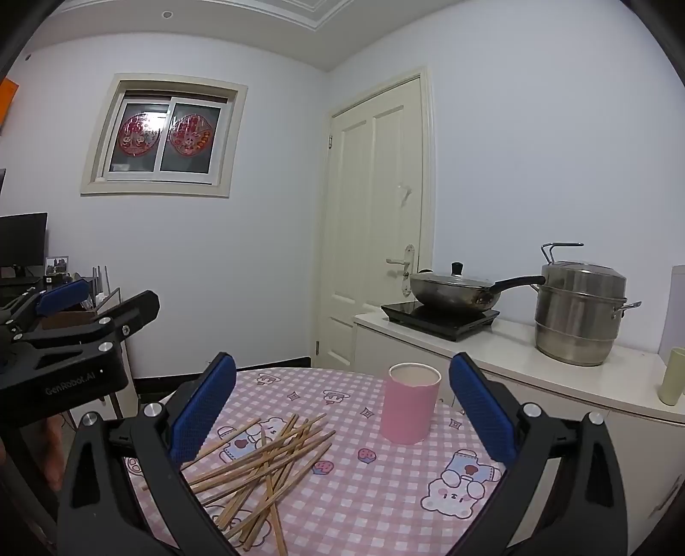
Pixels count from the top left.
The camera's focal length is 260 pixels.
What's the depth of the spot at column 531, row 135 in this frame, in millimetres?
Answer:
725 mm
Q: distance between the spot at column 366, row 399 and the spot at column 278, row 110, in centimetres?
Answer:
192.5 cm
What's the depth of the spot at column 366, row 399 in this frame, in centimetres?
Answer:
46.9 cm
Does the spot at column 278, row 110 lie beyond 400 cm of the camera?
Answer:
No
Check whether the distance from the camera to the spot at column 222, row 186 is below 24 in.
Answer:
No
